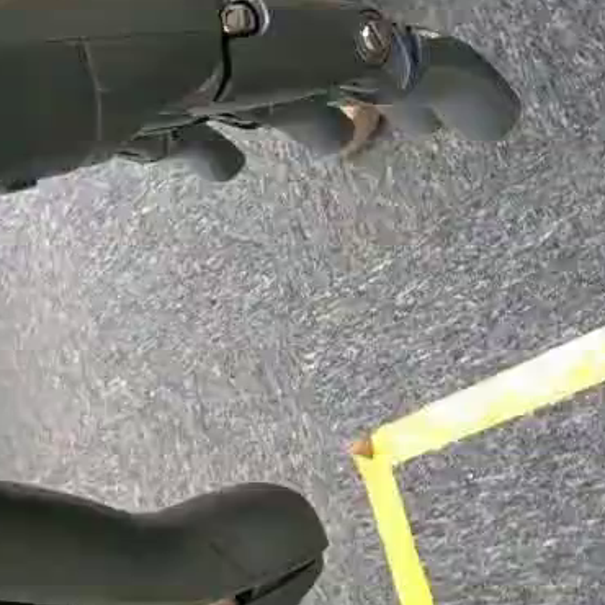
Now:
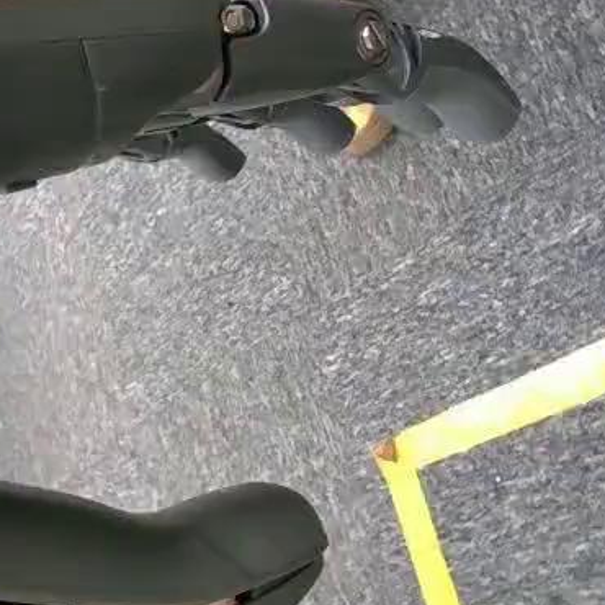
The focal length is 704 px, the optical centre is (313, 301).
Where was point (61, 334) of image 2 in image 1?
[45, 330]
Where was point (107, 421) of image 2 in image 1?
[89, 416]
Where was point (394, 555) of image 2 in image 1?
[370, 549]
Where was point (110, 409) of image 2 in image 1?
[93, 405]
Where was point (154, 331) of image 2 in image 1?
[138, 327]
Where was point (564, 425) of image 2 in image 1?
[534, 424]
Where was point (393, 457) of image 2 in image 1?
[369, 453]
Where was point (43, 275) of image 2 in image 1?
[28, 271]
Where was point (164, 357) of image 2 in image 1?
[147, 353]
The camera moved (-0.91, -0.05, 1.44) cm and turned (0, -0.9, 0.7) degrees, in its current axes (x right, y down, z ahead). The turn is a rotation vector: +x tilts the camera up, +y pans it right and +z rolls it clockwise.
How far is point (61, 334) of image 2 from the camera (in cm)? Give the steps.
Same point in image 1: (45, 330)
Lens distortion: small
With the camera's turn undone = (45, 330) rotated by (0, 0.9, -0.7) degrees = (58, 333)
Disparity in x = 58 - 61 = -3 px, too small to triangulate
Depth by eye ≈ 119.1 cm
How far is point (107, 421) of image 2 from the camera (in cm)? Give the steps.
Same point in image 1: (89, 416)
Lens distortion: small
With the camera's turn undone = (89, 416) rotated by (0, 0.9, -0.7) degrees = (103, 418)
Disparity in x = 103 - 107 = -4 px, too small to triangulate
Depth by eye ≈ 108.6 cm
